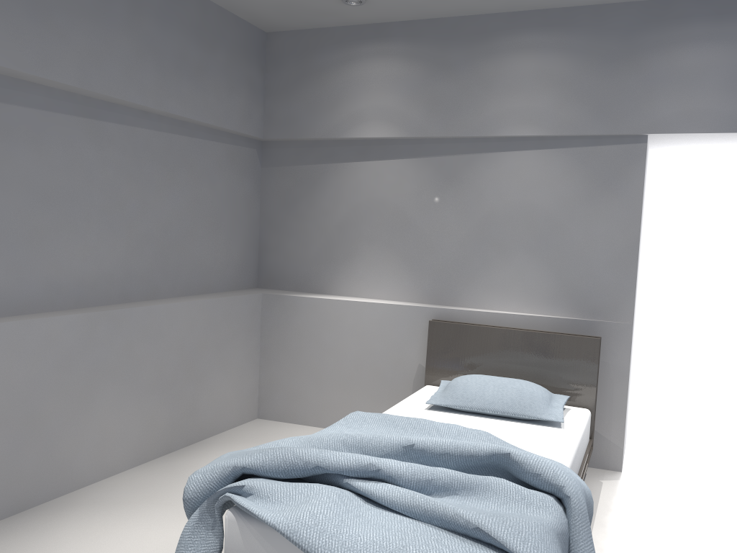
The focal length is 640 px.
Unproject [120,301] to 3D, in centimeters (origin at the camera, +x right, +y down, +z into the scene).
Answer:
(-140, 14, 360)

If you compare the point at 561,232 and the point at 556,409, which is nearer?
the point at 556,409

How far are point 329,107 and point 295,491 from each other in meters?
2.96

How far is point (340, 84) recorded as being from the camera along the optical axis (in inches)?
172

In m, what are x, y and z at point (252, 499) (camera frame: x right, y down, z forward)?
(-0.39, 0.74, 2.12)

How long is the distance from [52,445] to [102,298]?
804mm

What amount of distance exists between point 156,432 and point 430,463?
6.32 ft

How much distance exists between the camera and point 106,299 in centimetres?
350

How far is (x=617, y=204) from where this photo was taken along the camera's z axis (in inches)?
148

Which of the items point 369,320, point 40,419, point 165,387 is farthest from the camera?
point 369,320

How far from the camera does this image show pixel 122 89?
132 inches

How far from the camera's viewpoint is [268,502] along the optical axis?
2.08 m

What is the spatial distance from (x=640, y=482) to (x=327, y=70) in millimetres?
3273

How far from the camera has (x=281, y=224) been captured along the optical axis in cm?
473

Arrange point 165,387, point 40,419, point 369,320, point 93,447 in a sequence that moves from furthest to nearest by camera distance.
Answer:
point 369,320 > point 165,387 > point 93,447 > point 40,419

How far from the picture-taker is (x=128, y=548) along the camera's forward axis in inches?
106

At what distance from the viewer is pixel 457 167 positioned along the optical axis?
415 cm

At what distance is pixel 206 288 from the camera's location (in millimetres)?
4290

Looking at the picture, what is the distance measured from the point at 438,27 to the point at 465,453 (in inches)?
111

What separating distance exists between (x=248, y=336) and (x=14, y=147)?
194 cm

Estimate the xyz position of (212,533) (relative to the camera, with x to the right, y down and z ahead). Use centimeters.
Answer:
(-54, 89, 220)

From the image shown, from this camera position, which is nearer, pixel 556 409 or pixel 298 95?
pixel 556 409

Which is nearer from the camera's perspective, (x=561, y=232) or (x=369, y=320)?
(x=561, y=232)
